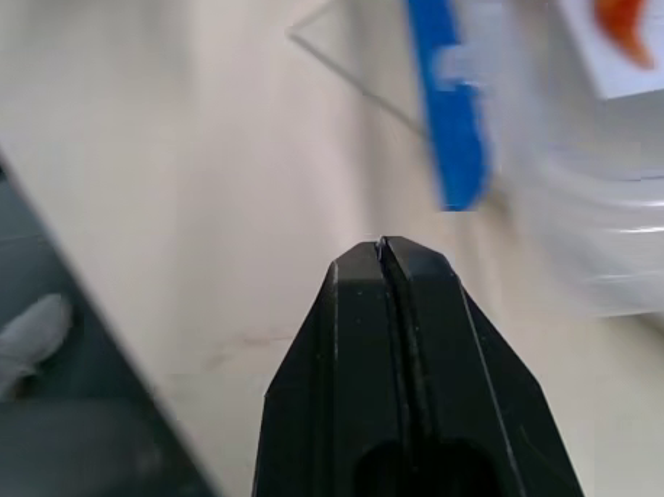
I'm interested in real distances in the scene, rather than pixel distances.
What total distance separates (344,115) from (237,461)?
12.9cm

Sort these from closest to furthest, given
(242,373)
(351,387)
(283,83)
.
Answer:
(351,387) → (242,373) → (283,83)

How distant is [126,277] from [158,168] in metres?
0.049

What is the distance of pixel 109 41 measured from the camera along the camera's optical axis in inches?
11.30

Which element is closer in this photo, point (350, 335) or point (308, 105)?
point (350, 335)

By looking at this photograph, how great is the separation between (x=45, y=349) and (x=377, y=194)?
33.87 inches

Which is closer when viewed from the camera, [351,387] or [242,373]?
[351,387]

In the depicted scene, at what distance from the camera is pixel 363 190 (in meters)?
0.203

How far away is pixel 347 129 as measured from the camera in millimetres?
219

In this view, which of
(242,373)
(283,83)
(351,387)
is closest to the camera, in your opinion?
(351,387)

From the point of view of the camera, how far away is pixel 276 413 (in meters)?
0.063

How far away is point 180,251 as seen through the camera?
0.695 feet

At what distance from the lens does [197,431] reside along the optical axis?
178mm

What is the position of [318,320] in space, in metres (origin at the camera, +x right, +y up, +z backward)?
(-0.002, -0.009, -0.074)

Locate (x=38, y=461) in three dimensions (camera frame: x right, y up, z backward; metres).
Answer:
(-0.165, -0.119, -0.335)

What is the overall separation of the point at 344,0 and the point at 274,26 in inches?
1.35

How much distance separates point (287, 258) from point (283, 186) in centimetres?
3.1

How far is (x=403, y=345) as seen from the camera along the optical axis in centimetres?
6.8

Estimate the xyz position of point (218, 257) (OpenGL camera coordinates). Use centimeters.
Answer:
(-4.0, -0.3, -20.6)

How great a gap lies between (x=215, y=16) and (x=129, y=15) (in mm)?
52

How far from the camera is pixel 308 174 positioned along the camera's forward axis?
21.4cm

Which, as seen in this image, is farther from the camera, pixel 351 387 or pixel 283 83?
pixel 283 83

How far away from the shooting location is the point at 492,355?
0.220ft
